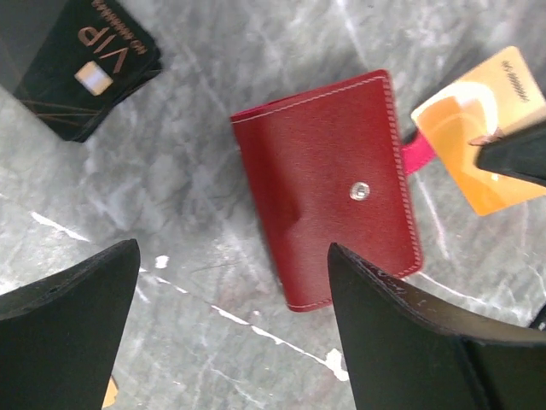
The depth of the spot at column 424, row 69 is 19.9 centimetres.
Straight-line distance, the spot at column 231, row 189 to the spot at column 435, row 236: 13.2 centimetres.
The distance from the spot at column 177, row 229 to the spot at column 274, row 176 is 5.4 centimetres.
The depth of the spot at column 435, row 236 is 23.1 centimetres.
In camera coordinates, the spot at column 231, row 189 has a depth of 18.2 centimetres.
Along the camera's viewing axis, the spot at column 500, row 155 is 20.5 centimetres out.
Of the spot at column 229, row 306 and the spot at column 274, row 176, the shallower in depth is the spot at column 274, row 176.
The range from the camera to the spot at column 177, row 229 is 17.8 centimetres.
